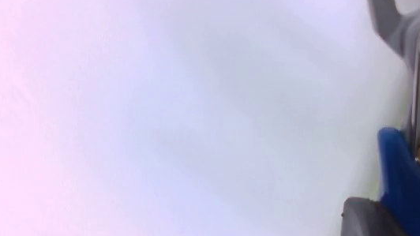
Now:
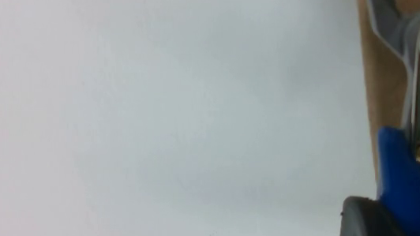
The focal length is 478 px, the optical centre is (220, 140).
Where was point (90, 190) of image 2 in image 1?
[171, 44]
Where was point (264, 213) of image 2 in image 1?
[284, 116]
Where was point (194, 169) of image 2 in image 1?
[258, 56]
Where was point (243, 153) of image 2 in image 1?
[296, 58]
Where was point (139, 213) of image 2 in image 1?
[201, 76]
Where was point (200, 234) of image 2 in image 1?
[237, 111]
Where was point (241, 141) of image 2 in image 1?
[299, 48]
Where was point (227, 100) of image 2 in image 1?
[307, 10]
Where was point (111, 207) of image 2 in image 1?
[181, 64]
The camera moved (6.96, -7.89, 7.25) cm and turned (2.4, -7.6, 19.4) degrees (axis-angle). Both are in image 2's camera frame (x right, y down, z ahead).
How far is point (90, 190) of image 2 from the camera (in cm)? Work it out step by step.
Same point in image 1: (171, 44)
Lens distortion: small
With the camera's turn undone = (171, 44) rotated by (-2.4, 7.6, -19.4) degrees = (208, 76)
Disparity in x = 208 - 90 = 118 px
Pixels from centre = 208 - 220 = -12 px
Depth = (focal length * move right - pixels from centre * move ahead) / disparity = (478 * 6.96 - (-12) * 7.25) / 118 = (3326.88 - (-87)) / 118 = 3413.88 / 118 = 28.9 cm
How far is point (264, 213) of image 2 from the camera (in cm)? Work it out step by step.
Same point in image 1: (284, 116)
Lens distortion: small
With the camera's turn undone = (284, 116) rotated by (-2.4, 7.6, -19.4) degrees = (340, 104)
Disparity in y = 104 - 213 = -109 px
Pixels from centre = 104 - 140 = -36 px
Depth = (focal length * move down - pixels from centre * move ahead) / disparity = (478 * (-7.89) - (-36) * 7.25) / (-109) = (-3771.42 - (-261)) / (-109) = -3510.42 / (-109) = 32.2 cm
